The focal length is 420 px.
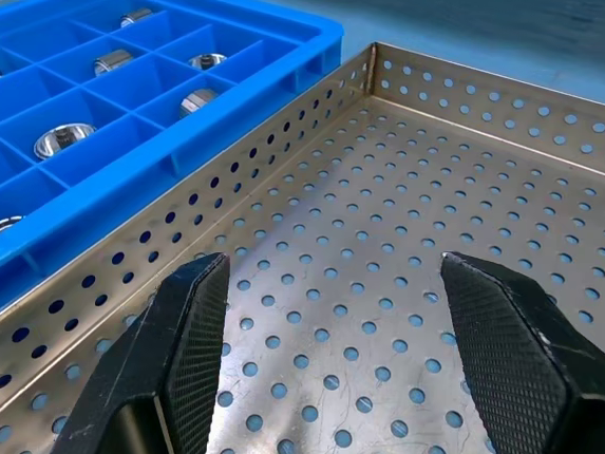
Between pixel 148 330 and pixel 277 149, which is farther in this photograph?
pixel 277 149

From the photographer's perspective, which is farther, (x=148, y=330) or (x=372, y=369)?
(x=372, y=369)

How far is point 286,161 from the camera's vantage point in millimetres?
265

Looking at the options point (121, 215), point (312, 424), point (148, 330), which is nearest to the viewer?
point (148, 330)

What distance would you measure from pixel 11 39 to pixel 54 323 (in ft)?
0.784

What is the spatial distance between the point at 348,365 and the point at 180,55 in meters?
0.260

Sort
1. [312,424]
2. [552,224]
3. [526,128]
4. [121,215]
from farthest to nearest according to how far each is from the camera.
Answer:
[526,128] > [552,224] > [121,215] > [312,424]

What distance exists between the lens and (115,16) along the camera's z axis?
1.122 ft

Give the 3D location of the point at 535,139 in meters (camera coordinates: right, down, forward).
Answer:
(0.150, -0.056, 0.271)

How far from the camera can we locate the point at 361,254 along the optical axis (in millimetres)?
214

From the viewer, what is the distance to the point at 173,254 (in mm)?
212

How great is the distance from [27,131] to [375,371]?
23.3cm

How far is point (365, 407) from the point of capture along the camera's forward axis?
16.5 cm

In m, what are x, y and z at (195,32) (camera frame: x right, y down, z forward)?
(-0.084, -0.154, 0.322)

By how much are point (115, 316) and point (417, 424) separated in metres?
0.136

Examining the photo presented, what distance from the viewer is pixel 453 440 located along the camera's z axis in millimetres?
156

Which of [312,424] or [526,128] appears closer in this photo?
[312,424]

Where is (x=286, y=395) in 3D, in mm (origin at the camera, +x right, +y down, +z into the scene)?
(-6, 67, 167)

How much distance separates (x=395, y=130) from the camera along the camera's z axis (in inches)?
11.40

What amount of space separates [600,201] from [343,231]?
0.150 meters

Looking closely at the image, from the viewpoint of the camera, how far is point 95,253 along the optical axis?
16.9 cm

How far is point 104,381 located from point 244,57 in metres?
0.275

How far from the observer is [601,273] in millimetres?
209
